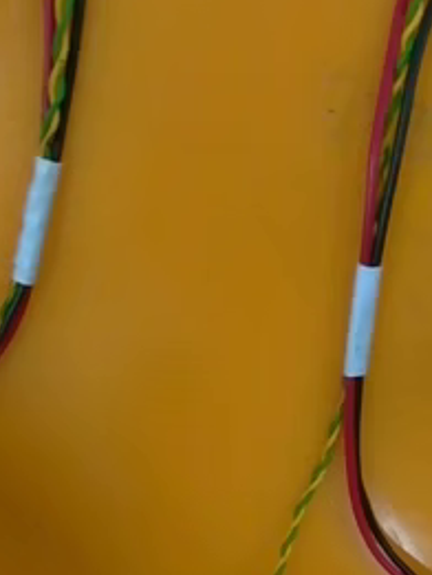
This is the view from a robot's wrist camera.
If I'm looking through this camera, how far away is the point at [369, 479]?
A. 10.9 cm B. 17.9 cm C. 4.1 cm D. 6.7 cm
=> B.
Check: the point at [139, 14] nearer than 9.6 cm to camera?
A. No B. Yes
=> A.
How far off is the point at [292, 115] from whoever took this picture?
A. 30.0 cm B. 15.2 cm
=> B.
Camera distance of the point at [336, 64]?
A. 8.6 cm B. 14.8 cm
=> B.
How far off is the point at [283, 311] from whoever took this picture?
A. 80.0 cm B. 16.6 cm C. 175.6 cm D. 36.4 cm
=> B.
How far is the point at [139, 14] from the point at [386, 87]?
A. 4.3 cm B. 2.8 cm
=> A.
